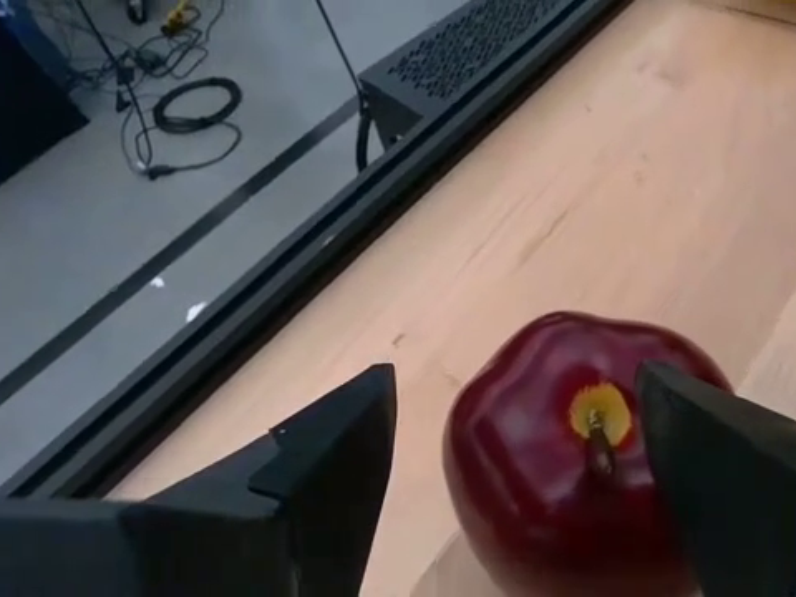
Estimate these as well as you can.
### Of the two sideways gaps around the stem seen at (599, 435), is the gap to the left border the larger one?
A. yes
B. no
A.

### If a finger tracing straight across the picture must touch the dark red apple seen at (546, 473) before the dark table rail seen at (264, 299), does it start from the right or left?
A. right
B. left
A.

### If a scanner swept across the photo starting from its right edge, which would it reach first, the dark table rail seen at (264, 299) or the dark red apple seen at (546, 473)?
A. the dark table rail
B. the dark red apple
B.

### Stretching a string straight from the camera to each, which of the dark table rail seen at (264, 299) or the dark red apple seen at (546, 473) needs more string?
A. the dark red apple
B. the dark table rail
B.

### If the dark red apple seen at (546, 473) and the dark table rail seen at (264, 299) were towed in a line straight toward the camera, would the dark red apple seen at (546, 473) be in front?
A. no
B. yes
B.

